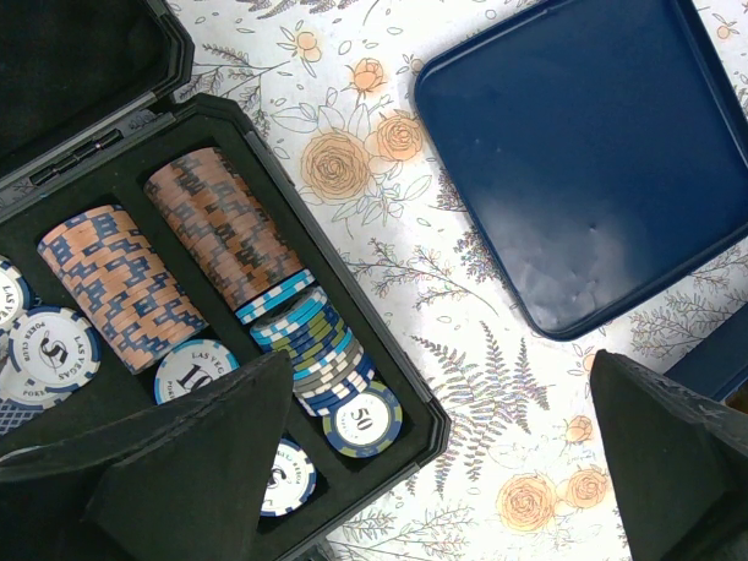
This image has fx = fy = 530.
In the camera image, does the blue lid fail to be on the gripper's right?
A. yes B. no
B
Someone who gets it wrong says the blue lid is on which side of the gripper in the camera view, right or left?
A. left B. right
A
